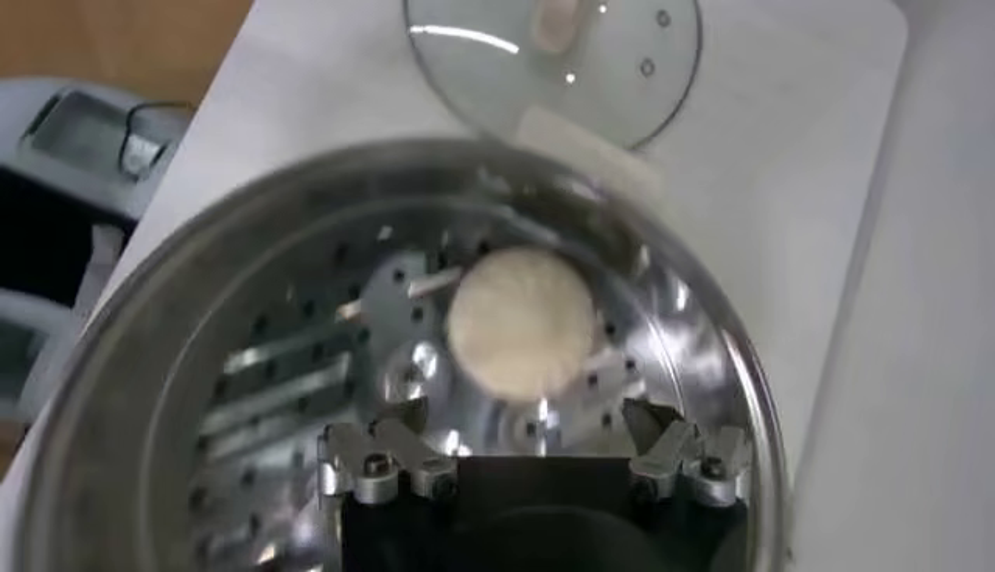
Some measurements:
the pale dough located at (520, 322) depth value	24 cm.
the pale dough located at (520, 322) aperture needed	7 cm.
